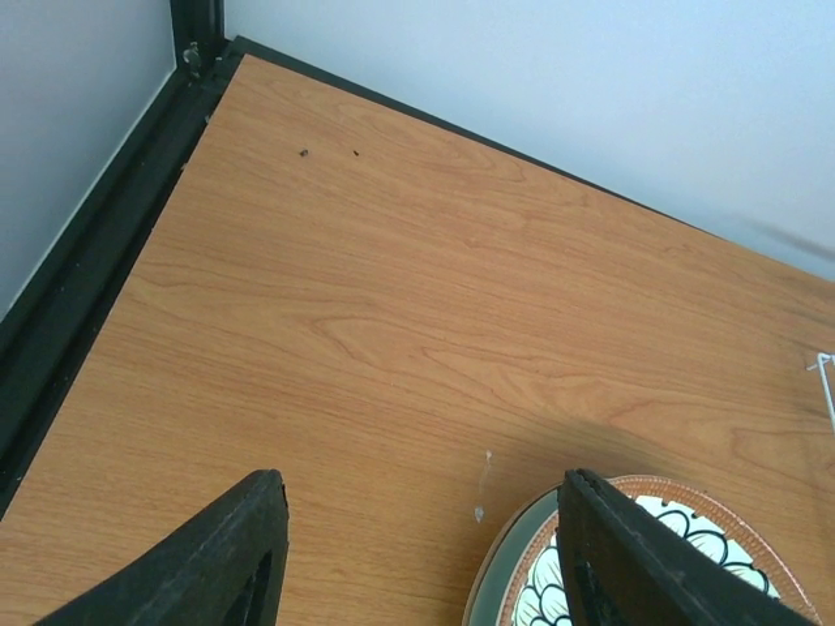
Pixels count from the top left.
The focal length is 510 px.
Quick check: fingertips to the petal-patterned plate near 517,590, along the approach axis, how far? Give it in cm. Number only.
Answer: 8.5
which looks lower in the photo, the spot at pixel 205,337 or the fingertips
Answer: the fingertips
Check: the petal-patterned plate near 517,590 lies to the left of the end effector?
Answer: nope
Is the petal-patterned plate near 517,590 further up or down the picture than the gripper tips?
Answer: down
